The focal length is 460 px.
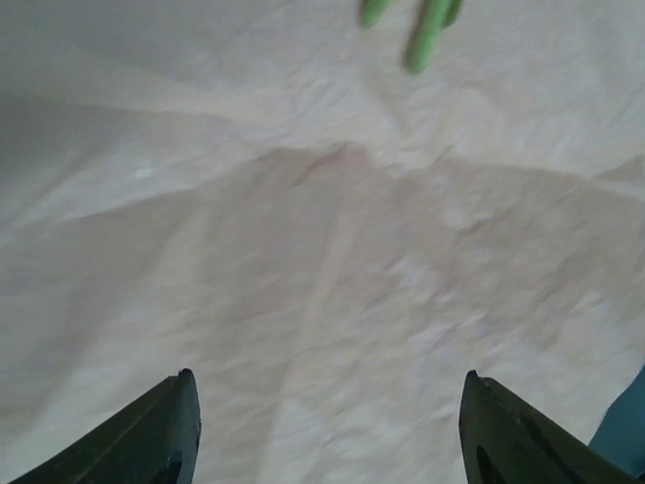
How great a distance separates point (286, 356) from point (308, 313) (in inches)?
0.99

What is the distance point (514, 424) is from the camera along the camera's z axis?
69mm

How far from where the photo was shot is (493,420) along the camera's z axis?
2.98 inches

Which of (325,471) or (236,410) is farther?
(325,471)

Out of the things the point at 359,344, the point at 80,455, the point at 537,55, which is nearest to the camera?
the point at 80,455

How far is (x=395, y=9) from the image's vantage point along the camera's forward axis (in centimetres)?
16.5

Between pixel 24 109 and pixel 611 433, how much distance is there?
0.612m

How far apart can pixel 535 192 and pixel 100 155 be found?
21.7 centimetres

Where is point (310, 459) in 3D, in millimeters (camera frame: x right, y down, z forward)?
(-7, 129, 268)

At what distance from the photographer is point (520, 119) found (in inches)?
8.61

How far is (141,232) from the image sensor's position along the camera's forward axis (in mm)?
163

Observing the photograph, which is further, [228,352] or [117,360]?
[228,352]

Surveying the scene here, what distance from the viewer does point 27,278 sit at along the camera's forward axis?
0.154 m

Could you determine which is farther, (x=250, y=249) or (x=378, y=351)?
(x=378, y=351)

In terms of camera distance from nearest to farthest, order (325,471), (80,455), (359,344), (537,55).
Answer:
(80,455), (537,55), (359,344), (325,471)

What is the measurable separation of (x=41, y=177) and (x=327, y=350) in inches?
5.87

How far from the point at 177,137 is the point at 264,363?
116 millimetres

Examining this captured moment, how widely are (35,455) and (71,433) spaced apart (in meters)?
0.016

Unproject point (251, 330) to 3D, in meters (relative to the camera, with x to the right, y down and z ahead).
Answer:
(-0.032, 0.040, 0.207)

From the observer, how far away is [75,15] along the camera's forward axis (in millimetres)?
126

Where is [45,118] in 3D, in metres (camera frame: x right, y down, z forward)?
(-0.082, -0.037, 0.135)

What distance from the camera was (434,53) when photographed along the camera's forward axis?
0.593 feet

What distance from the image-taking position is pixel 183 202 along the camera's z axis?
16.5 centimetres
